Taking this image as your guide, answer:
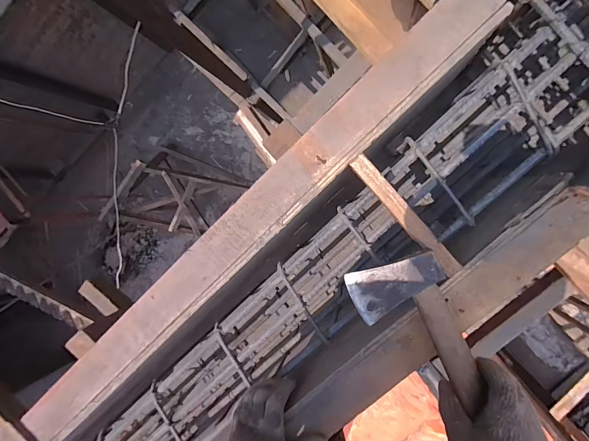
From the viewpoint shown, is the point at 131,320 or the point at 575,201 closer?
the point at 575,201

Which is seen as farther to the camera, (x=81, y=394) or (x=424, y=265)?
(x=81, y=394)

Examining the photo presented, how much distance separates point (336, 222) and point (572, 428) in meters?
2.114

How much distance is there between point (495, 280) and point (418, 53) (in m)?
0.305

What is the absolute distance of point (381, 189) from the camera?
428 millimetres

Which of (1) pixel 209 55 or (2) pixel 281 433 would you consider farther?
(1) pixel 209 55

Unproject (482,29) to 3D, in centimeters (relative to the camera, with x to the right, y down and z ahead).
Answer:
(22.9, -23.2, 38.7)

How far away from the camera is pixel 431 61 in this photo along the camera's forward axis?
1.323 feet

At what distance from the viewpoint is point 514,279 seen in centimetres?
40.6

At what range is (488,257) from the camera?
1.351 ft

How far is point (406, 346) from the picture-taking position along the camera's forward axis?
0.450m

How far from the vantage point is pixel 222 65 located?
193.1 centimetres

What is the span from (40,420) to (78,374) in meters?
0.117

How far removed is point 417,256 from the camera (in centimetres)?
37.3

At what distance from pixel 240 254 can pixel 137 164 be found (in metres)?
2.141

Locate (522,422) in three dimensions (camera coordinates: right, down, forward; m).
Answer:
(0.229, 0.203, 0.315)

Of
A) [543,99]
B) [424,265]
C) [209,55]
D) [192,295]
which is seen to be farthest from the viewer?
[209,55]

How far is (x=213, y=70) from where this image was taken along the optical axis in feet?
6.125

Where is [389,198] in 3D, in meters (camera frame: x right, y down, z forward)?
(0.125, -0.029, 0.427)

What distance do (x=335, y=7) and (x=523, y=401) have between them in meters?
0.820

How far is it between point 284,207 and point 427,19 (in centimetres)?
29.5

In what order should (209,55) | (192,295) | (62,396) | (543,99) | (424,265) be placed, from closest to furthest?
(424,265)
(192,295)
(62,396)
(543,99)
(209,55)

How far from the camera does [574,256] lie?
0.703 m
